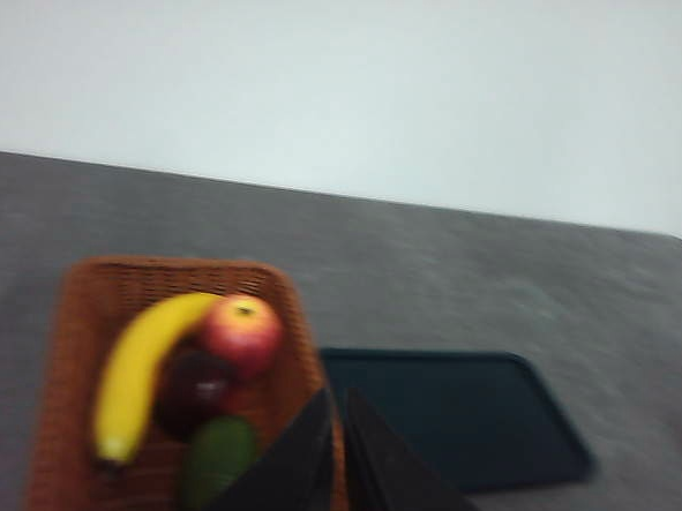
Relative to where the hand is now, is the dark green avocado at pixel x=217, y=461 left or right? Answer in a sentence.
Relative to the gripper, the dark green avocado at pixel x=217, y=461 is on the left.
The brown wicker basket at pixel x=70, y=345 closer than 20 cm to the fingertips?
Nope.
tcp to the dark green avocado at pixel x=217, y=461 along the approach axis, how far
(in cm) Answer in a sentence.
In the pointing direction, the distance still to close between the jaws and the dark green avocado at pixel x=217, y=461 is 17.2 cm.
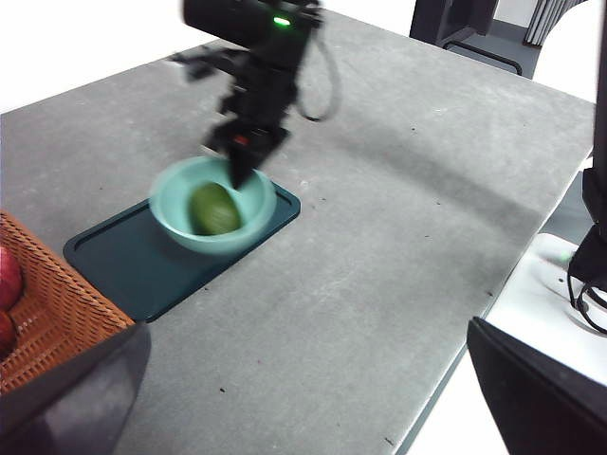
Relative to where the hand is now, is the bowl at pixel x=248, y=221 left or right? Answer in a sentence.
Relative to the gripper, the bowl is on the left.
The tray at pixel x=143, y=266 closer than 100 cm to the fingertips?
Yep.
tcp to the bowl along the approach axis, how far
(in cm) Answer in a sentence.
In the pointing direction, the distance still to close between the jaws and the bowl is 39.8 cm.
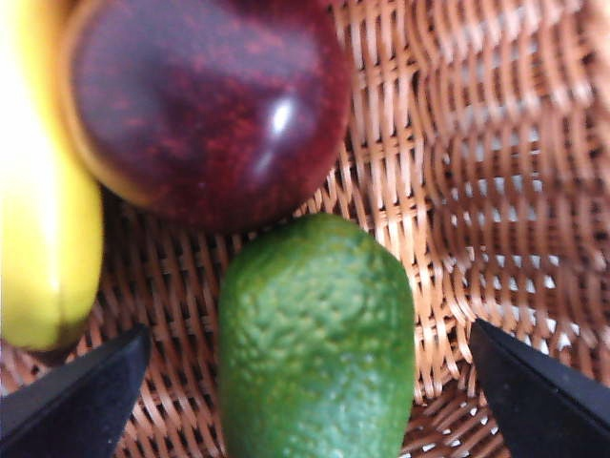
Relative to where the hand is now, is the dark maroon round fruit left or right? Answer in a sentence.
Relative to the gripper, the dark maroon round fruit is on the left.
The banana closer than 11 cm to the fingertips?
Yep.
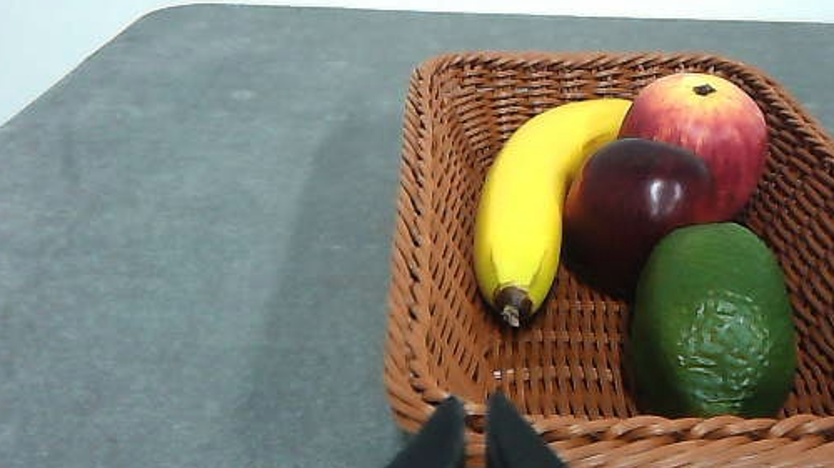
Relative to where the hand is now, is the avocado left or right? Answer in a sentence.
Relative to the gripper, the avocado is on the right.
The red-orange apple closer than 30 cm to the fingertips?
Yep.
